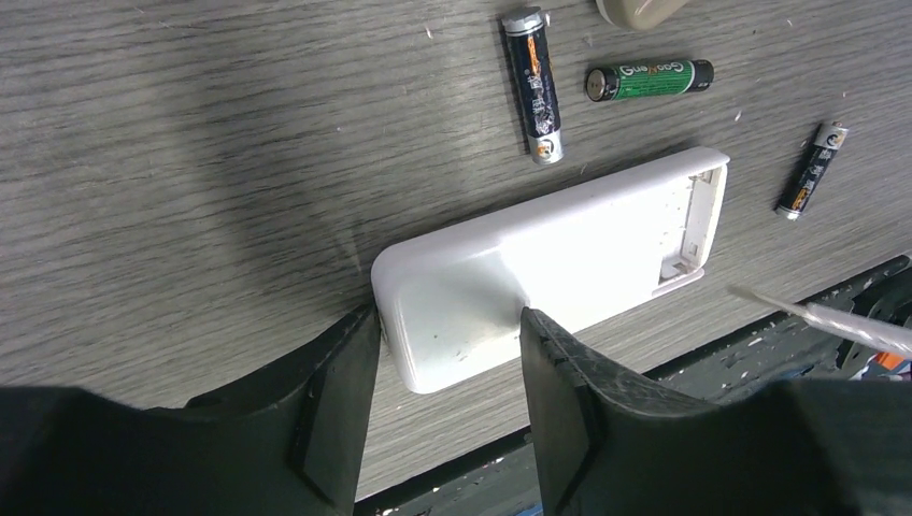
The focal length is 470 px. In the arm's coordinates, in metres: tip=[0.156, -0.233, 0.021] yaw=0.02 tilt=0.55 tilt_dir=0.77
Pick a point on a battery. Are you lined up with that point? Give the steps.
Battery: pixel (524, 20)
Where the gripper would land: (446, 316)
Offset right in the image ≈ 0.023 m
Offset up in the image ≈ 0.085 m
Image right, in the arm's axes = (cos(yaw), sin(yaw)) = (cos(0.02), sin(0.02)) = (1.000, 0.020)
Image up, in the arm's axes = (-sin(yaw), cos(yaw)) = (-0.020, 1.000)
Move = offset right * image right + offset up * image up = 0.023 * (1.000, 0.020) + 0.085 * (-0.020, 1.000) = (0.021, 0.085) m
New position = tip + move = (0.156, -0.233) + (0.021, 0.085) = (0.177, -0.148) m
Length of the move = sqrt(0.021^2 + 0.085^2) = 0.088 m
Lined up (within 0.02 m)? 0.088 >= 0.02, so no
